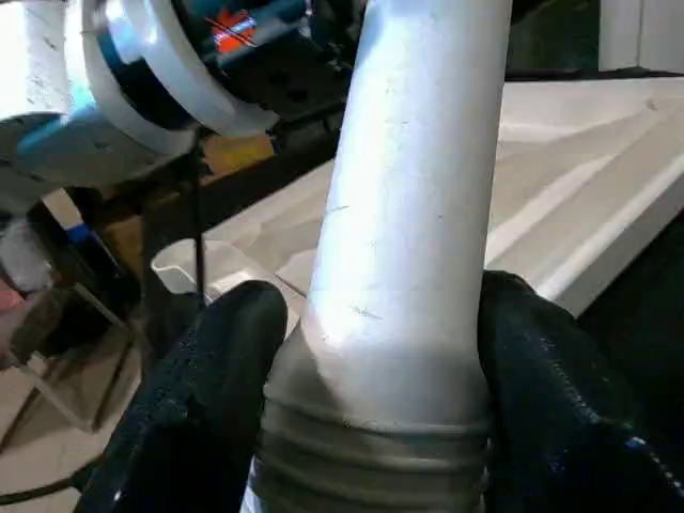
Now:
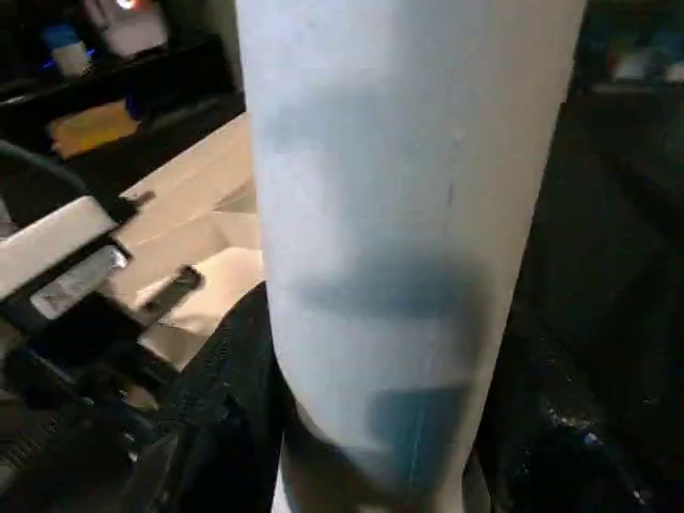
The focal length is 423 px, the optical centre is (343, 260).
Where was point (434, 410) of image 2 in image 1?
out of view
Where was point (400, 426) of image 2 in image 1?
out of view
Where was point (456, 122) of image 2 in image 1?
out of view
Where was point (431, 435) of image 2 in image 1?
out of view
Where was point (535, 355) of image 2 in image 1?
on the gripper
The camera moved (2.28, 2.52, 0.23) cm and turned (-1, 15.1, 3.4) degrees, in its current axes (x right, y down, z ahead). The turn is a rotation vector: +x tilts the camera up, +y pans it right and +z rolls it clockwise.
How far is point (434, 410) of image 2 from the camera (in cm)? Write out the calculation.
Same point in image 1: out of view, so can't triangulate
Estimated depth ~ 6.8 cm
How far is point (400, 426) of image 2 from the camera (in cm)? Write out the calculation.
Same point in image 1: out of view, so can't triangulate
Estimated depth ~ 6.9 cm
